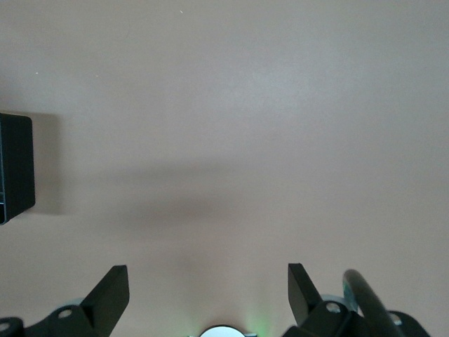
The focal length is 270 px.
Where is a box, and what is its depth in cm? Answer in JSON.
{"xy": [15, 164], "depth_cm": 58.4}
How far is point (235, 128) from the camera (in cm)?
63.1
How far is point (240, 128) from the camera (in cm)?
63.0
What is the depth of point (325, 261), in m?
0.685
